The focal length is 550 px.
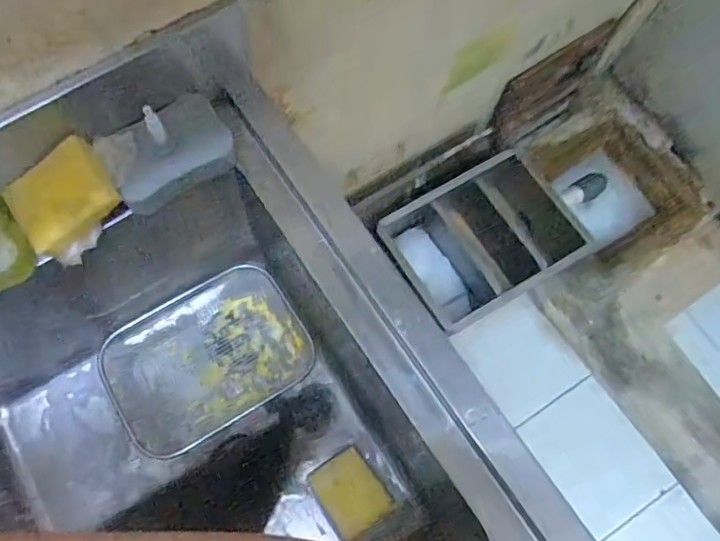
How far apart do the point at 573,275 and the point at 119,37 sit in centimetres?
116.4

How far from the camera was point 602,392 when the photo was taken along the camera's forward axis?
4.602ft

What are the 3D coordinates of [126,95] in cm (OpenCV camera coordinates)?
(-24.9, -18.6, 57.3)

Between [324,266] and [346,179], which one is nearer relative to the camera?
[324,266]

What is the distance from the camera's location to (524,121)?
1421 mm

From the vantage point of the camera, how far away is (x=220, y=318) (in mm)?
868

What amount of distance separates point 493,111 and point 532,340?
62.2 centimetres

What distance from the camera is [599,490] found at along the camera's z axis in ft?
4.90

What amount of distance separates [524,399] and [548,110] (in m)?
0.80

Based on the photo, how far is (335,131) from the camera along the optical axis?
3.600 feet

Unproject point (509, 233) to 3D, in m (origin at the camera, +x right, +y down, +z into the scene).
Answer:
(0.332, -0.081, 1.276)

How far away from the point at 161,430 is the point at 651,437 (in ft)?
3.72

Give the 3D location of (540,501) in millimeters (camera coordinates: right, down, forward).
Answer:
(165, 213, 511)

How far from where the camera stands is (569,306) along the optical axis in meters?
1.42

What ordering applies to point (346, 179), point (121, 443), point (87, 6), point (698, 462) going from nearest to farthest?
point (87, 6) → point (121, 443) → point (346, 179) → point (698, 462)

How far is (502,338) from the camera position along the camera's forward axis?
1.60m

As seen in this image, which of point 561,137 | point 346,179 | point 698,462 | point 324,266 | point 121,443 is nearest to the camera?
point 324,266

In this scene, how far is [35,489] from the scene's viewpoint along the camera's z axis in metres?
0.76

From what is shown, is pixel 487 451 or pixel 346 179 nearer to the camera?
pixel 487 451

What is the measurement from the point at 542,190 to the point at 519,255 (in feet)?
0.50

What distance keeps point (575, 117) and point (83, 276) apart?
1.28 meters

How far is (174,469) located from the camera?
772 mm

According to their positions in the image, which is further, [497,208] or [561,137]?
[561,137]
